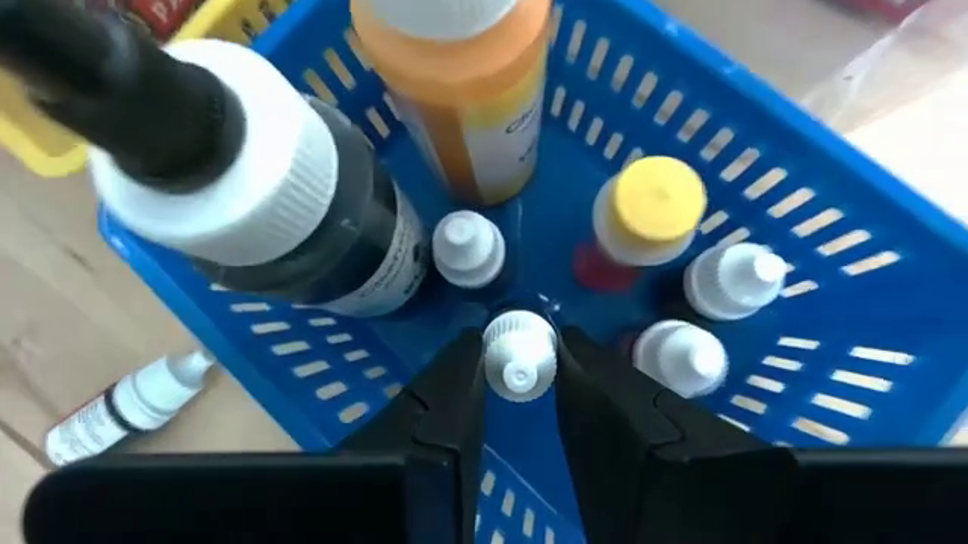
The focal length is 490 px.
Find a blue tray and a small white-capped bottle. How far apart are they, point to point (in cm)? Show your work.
Blue tray: pixel (849, 377), depth ≈ 10.8 cm
Small white-capped bottle: pixel (734, 278), depth ≈ 10.3 cm
Offset in the image plane ≈ 3.6 cm
Depth offset = 10.8 - 10.3 = 0.5 cm
Straight-line distance = √(offset in the image plane² + depth offset²) = √(3.6² + 0.5²) = 3.6 cm
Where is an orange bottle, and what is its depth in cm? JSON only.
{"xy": [456, 50], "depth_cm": 7.5}
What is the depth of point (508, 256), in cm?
15.1
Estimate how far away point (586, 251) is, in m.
0.137
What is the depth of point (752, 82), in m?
0.097
